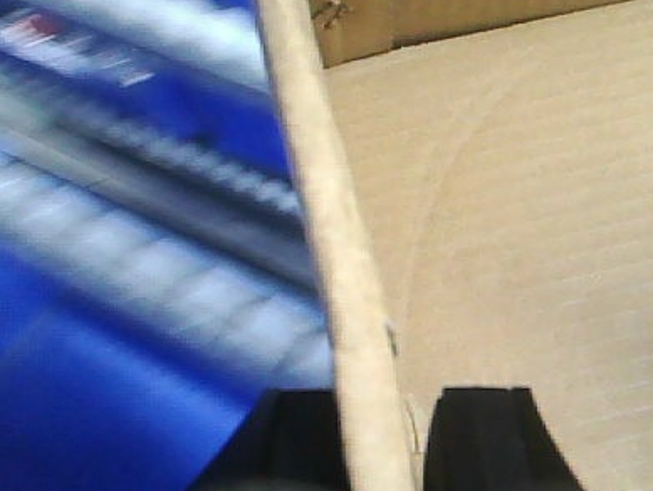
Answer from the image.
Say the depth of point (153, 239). roughly 0.472 metres
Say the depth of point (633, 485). roughly 0.272 metres
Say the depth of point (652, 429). roughly 0.277 metres
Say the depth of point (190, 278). roughly 0.456 metres
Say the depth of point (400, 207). roughly 0.310 metres
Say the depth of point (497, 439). roughly 0.097 metres
